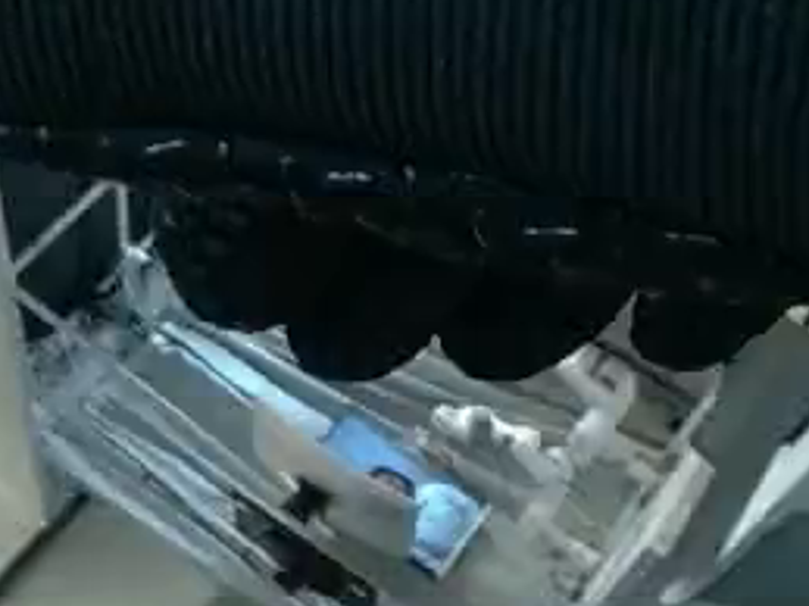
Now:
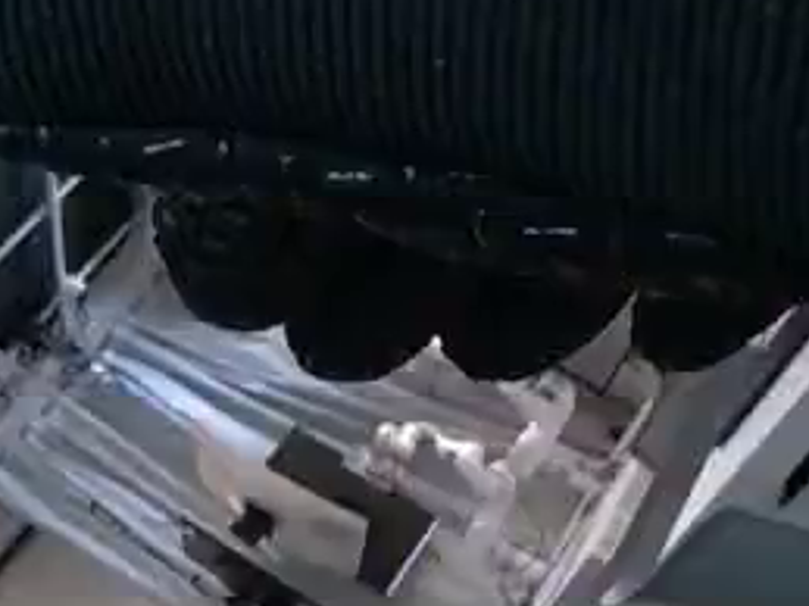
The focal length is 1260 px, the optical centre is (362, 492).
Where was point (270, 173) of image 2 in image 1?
on the gripper
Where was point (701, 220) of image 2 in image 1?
on the gripper
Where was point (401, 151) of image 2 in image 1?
on the gripper
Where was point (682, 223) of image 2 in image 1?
on the gripper
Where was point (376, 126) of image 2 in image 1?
on the gripper
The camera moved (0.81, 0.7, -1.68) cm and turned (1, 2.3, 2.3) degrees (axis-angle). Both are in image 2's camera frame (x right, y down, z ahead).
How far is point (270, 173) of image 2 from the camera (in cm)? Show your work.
Match in image 1: it moves with the camera, so can't triangulate
Depth: about 8.7 cm
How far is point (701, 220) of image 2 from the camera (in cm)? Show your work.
Match in image 1: it moves with the camera, so can't triangulate
Depth: about 7.6 cm
